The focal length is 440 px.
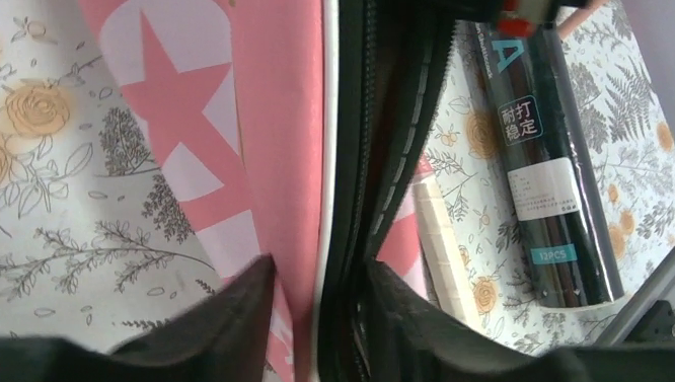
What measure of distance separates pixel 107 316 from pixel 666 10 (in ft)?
2.389

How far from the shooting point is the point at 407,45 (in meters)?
0.127

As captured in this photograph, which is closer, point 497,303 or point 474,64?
point 497,303

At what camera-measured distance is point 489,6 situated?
117 millimetres

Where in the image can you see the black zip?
[402,140]

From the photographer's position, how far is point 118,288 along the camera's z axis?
220 mm

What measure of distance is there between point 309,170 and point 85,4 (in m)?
0.189

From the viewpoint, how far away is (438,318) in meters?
0.093

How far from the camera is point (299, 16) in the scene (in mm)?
103

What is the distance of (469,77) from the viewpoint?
40.2 cm

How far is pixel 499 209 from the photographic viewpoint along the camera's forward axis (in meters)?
0.388

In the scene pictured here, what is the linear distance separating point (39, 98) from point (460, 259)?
28.1 centimetres

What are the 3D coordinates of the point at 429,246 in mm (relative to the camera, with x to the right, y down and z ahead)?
(67, 41, 320)

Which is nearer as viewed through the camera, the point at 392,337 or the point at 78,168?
the point at 392,337

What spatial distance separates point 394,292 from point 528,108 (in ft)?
0.984

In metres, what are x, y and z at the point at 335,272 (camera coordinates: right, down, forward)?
(0.000, 0.023, 0.124)

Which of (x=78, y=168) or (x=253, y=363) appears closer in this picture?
(x=253, y=363)

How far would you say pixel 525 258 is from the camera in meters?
0.393
